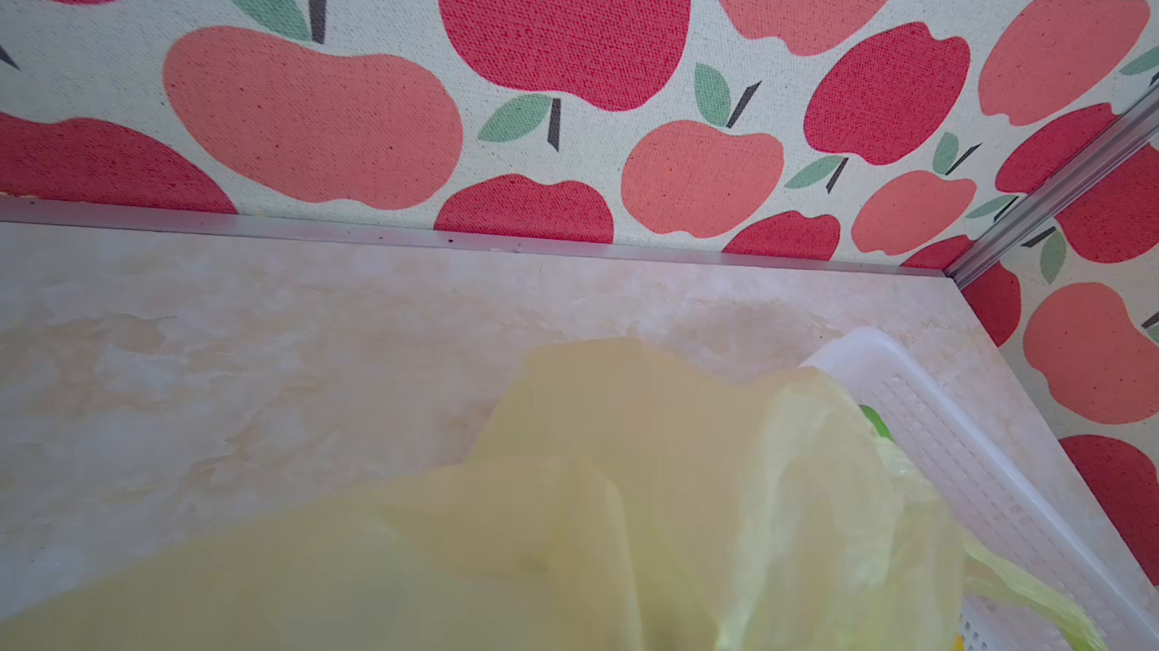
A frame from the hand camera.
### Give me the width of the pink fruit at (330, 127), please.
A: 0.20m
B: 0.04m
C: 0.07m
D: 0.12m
D: 0.12m

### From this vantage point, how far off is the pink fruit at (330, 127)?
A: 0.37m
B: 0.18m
A: 0.37m

